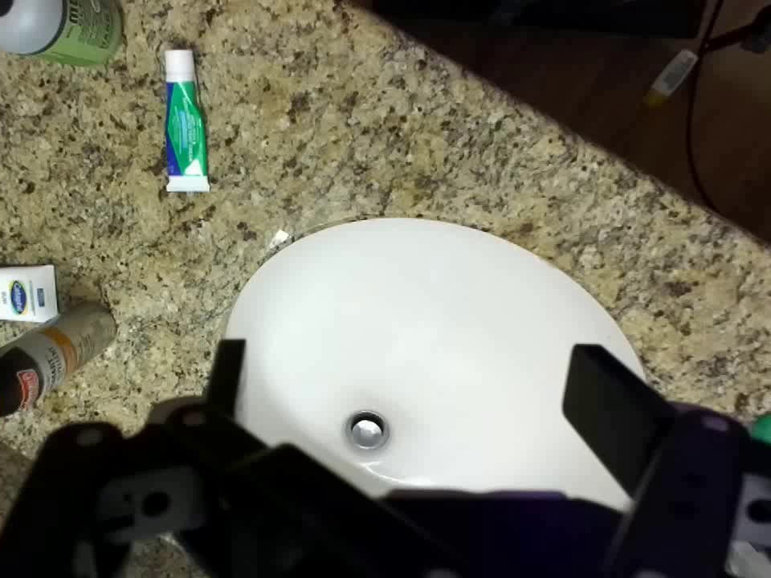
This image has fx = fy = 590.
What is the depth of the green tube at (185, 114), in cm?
48.6
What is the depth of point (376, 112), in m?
0.490
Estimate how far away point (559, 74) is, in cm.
120.2
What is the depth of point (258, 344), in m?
0.569
